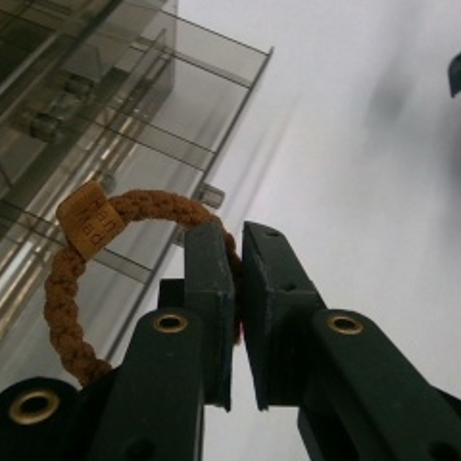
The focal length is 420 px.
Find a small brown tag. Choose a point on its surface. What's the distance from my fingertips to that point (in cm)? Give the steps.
Where the fingertips would meet: at (229, 258), depth ≈ 11.4 cm
Small brown tag: at (91, 221), depth ≈ 9.1 cm
Forward = object depth − fingertip depth = 9.1 − 11.4 = -2.3 cm
Right of the fingertips ≈ -3.2 cm
Down from the fingertips ≈ -0.9 cm
Distance = √(forward² + right² + down²) = √((-2.3)² + (-3.2)² + (-0.9)²) = 4.0 cm
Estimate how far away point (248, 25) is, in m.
0.340
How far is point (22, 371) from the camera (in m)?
0.201
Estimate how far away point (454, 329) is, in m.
0.232
